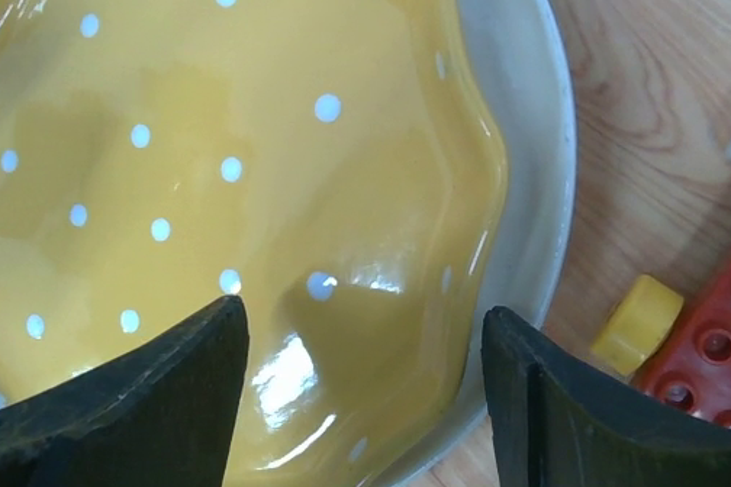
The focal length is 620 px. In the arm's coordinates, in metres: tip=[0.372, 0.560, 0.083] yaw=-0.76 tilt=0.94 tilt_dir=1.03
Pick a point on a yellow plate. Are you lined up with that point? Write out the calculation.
Yellow plate: pixel (190, 118)
Where the gripper would land if it went straight down: (368, 310)
Gap right in the image ≈ -0.052 m
Gap up in the image ≈ 0.052 m
Image right, in the arm's axes = (cos(yaw), sin(yaw)) = (cos(-0.76), sin(-0.76)) = (0.725, -0.689)
Image up, in the arm's axes = (-sin(yaw), cos(yaw)) = (0.689, 0.725)
Move = gap right × image right + gap up × image up = -0.052 × (0.725, -0.689) + 0.052 × (0.689, 0.725) = (-0.002, 0.074) m
New position = tip + move = (0.372, 0.560) + (-0.002, 0.074) = (0.370, 0.634) m
Length of the move = √((-0.002)² + 0.074²) = 0.074 m
Lined up (within 0.02 m)? 0.074 ≥ 0.02, so no
